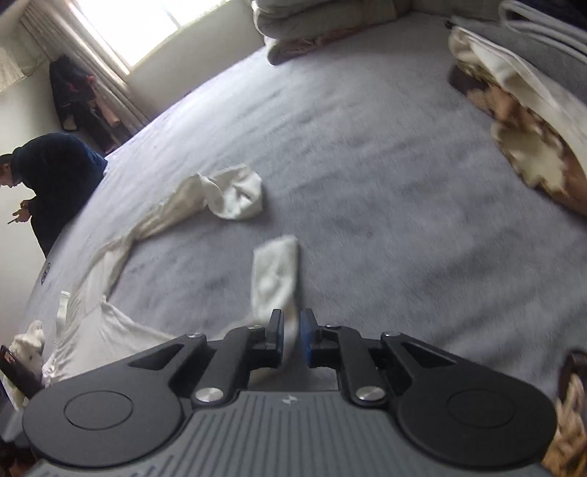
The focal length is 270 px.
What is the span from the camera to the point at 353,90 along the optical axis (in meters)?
0.382

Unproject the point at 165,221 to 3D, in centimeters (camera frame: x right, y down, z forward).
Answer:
(-20.4, -4.6, 41.4)

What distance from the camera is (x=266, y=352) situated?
89 mm

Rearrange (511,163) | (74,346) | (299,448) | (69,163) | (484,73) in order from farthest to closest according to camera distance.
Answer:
(69,163)
(74,346)
(484,73)
(511,163)
(299,448)

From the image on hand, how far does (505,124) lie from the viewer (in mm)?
170

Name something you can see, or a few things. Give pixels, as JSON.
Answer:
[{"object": "window", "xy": [146, 29]}]

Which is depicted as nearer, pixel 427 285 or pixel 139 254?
pixel 427 285

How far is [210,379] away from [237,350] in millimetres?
17

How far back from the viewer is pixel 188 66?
201.3cm

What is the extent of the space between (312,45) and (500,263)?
84.4 cm

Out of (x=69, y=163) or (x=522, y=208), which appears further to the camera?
(x=69, y=163)

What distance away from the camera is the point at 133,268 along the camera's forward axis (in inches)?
15.53

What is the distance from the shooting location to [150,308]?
0.307 m

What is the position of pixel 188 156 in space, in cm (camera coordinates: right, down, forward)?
(-23.1, -21.2, 57.1)

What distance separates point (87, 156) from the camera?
1149 mm

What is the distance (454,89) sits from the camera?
0.263 m

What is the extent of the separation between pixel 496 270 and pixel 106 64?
3.082 metres

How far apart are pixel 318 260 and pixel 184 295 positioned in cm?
15.9
